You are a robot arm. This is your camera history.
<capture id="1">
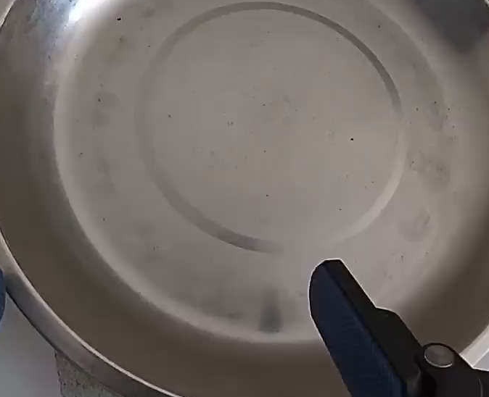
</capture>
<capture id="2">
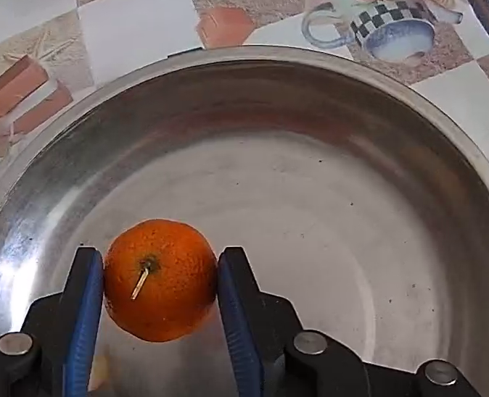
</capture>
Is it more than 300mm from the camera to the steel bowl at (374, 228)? Nope.
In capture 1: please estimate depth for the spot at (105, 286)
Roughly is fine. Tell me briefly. It's about 146mm away.
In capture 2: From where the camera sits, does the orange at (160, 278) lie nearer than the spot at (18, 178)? Yep.
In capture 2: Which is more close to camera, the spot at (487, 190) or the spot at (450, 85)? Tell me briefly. The spot at (487, 190) is nearer.
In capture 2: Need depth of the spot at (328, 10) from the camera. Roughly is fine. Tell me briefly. Roughly 230mm from the viewpoint.
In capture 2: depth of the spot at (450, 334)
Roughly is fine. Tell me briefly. Its depth is about 170mm.
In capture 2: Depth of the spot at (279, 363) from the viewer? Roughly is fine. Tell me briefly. The depth is 84mm.
